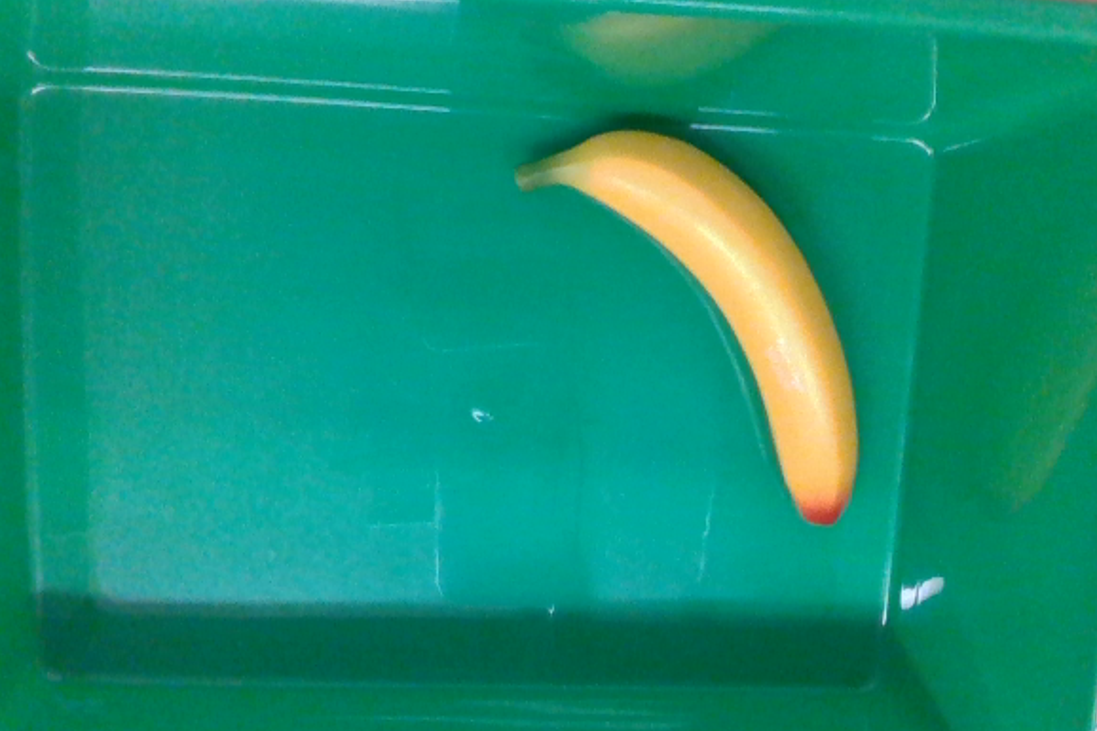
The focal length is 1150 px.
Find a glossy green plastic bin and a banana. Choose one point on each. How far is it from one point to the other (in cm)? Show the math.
Glossy green plastic bin: pixel (374, 506), depth ~ 46.2 cm
Banana: pixel (653, 179), depth ~ 41.6 cm
Gap in the image plane ~ 16.3 cm
Depth gap = 46.2 - 41.6 = 4.6 cm
Total distance = sqrt(gap in the image plane**2 + depth gap**2) = sqrt(16.3**2 + 4.6**2) = 16.9 cm
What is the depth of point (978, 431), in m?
0.430
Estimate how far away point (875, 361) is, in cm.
47.0
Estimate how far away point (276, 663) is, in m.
0.468
